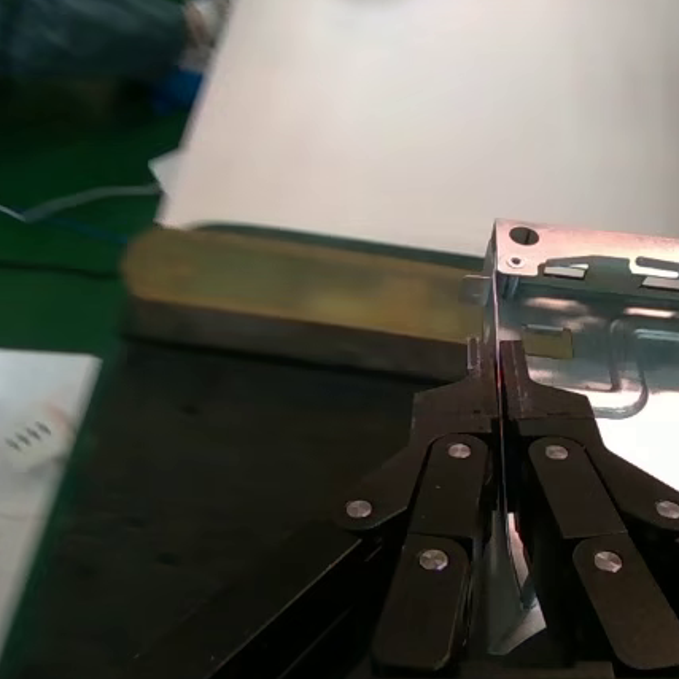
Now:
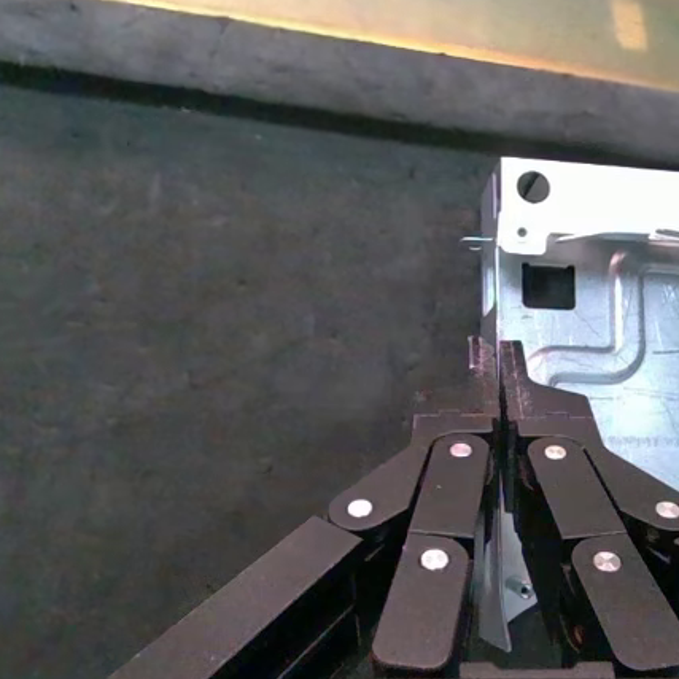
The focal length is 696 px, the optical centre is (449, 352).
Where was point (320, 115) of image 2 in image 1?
hidden
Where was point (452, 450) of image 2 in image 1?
on the gripper
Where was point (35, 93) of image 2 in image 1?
hidden
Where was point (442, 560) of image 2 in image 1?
on the gripper
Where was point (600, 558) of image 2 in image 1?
on the gripper
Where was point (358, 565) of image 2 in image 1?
on the gripper
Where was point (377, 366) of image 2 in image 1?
out of view
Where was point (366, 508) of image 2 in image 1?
on the gripper
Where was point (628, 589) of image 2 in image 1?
on the gripper
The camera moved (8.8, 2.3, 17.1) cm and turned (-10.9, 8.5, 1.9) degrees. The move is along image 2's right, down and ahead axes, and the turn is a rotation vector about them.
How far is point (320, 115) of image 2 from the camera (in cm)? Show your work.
Same point in image 1: hidden, so can't triangulate
Depth ≈ 18.9 cm
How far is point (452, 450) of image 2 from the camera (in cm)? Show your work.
Same point in image 1: it moves with the camera, so can't triangulate
Depth ≈ 11.6 cm
